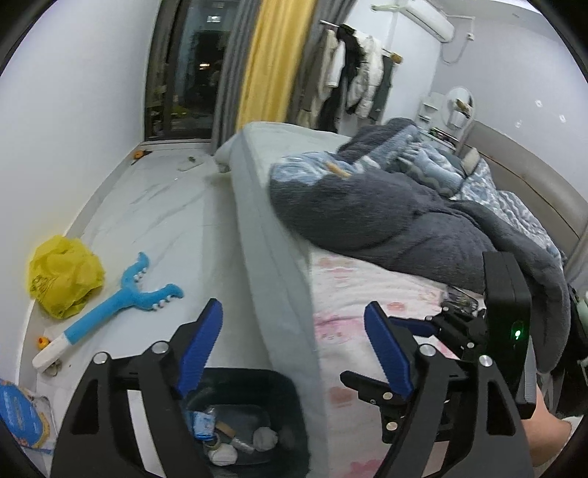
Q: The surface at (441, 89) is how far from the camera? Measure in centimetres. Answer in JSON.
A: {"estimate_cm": 172.8}
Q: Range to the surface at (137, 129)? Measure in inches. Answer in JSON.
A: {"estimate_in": 57.8}
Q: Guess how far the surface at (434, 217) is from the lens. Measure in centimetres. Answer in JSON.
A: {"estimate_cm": 37.6}
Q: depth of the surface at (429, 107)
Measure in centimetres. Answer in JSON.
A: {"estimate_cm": 192.5}
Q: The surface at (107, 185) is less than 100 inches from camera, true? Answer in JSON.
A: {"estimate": true}
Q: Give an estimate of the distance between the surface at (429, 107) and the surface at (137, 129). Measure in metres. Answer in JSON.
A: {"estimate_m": 3.054}
